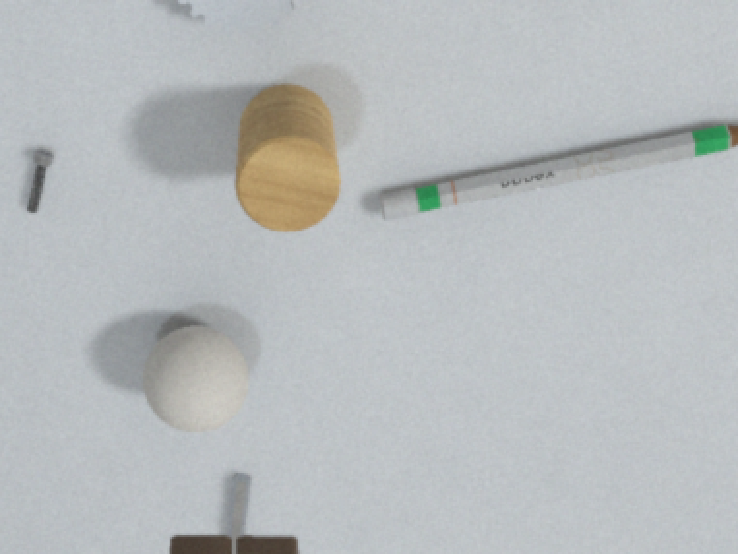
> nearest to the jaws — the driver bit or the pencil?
The pencil.
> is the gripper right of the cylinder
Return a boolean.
False
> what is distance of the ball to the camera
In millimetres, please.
381 mm.
